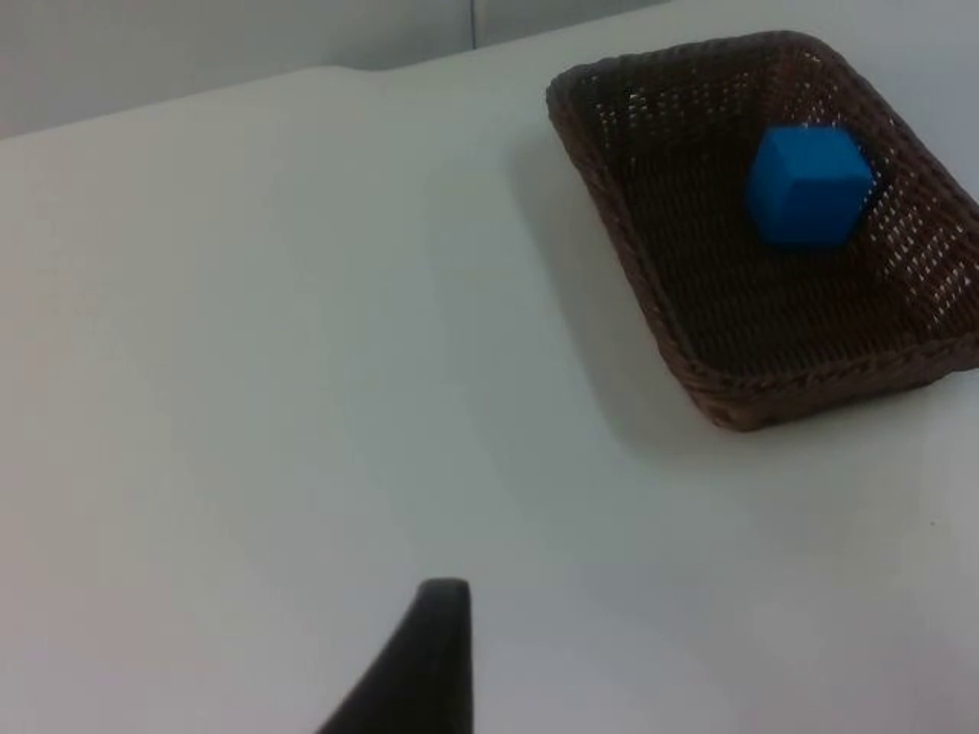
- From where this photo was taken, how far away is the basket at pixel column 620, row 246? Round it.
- 0.50 meters
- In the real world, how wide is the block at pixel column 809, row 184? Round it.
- 0.07 meters
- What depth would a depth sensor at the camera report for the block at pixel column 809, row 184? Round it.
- 0.53 meters
